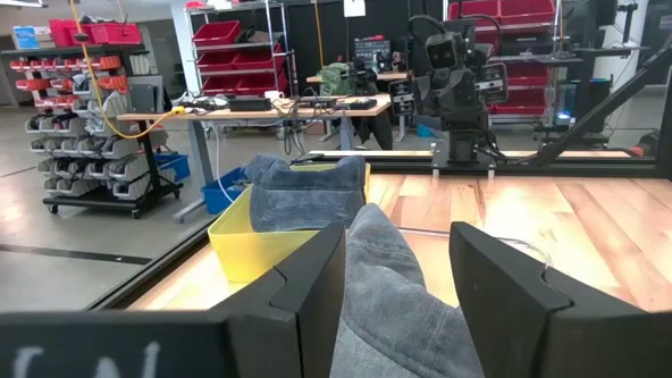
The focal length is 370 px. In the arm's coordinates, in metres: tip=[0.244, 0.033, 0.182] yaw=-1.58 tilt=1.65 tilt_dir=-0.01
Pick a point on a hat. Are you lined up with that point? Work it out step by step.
Hat: pixel (386, 299)
Where the gripper would land if lowered straight down: below the image
Gap right in the image ≈ -0.003 m
Gap up in the image ≈ 0.076 m
Image right, in the arm's axes = (cos(yaw), sin(yaw)) = (cos(-1.58), sin(-1.58)) = (-0.009, -1.000)
Image up, in the arm's axes = (-sin(yaw), cos(yaw)) = (1.000, -0.009)
Move = gap right × image right + gap up × image up = -0.003 × (-0.009, -1.000) + 0.076 × (1.000, -0.009) = (0.076, 0.002) m
Goal = tip + move = (0.244, 0.033) + (0.076, 0.002) = (0.320, 0.035) m
Length of the move = √(0.076² + 0.002²) = 0.076 m
Lined up (within 0.02 m)? 0.076 ≥ 0.02, so no
